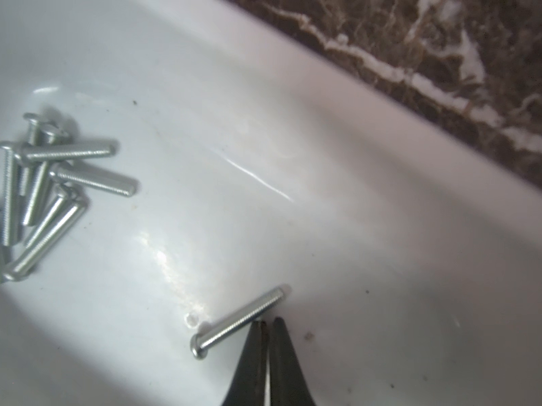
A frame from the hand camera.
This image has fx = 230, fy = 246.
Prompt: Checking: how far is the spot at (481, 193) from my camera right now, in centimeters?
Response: Roughly 9.4 centimeters.

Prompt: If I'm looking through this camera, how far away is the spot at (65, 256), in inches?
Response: Roughly 4.0 inches.

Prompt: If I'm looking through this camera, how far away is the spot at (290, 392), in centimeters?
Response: Roughly 6.0 centimeters.

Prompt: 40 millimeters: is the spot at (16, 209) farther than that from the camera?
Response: Yes.

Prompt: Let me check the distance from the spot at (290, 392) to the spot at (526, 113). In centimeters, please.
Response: Roughly 12.8 centimeters.

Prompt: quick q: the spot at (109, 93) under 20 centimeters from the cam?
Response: Yes.

